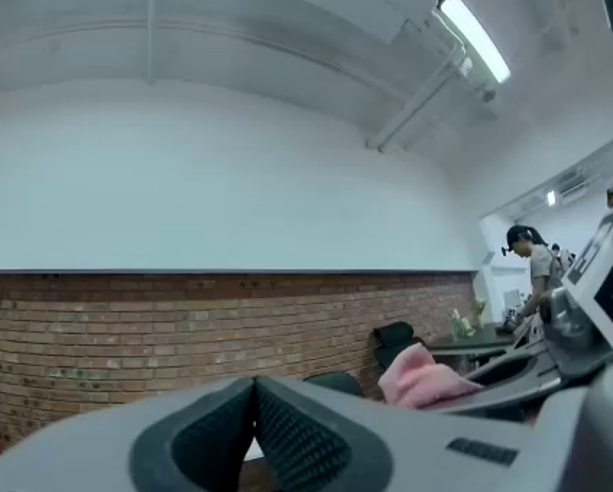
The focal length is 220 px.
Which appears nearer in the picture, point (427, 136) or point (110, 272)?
point (110, 272)

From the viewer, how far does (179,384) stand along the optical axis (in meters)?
0.819

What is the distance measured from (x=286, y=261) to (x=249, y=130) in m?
1.069

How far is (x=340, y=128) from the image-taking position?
2.230 metres

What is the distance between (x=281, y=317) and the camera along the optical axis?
1.246 m

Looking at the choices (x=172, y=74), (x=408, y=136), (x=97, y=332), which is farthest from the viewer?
(x=408, y=136)

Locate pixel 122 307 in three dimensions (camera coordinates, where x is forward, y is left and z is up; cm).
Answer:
(81.6, 91.7, -30.0)

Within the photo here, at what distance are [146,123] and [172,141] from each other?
26.2cm

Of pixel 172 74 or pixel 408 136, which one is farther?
pixel 408 136

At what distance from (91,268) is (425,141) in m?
3.809

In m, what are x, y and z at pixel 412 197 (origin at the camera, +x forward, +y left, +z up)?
(2.392, -1.174, 0.536)

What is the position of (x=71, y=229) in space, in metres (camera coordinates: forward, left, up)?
(0.693, 1.140, 0.123)

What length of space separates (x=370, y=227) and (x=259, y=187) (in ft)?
3.049

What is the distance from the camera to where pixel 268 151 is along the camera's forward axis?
1.557 meters

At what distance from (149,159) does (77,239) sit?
0.633 metres

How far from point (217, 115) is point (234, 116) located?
140 millimetres

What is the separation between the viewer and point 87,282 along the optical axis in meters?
0.755

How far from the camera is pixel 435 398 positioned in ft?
0.408

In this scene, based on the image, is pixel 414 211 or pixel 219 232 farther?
pixel 414 211

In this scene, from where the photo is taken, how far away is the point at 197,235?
1039mm

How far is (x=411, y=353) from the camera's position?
0.507ft

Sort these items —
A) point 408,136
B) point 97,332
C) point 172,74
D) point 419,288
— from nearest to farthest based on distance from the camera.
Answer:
point 97,332, point 172,74, point 419,288, point 408,136

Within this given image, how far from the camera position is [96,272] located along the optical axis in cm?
73.5
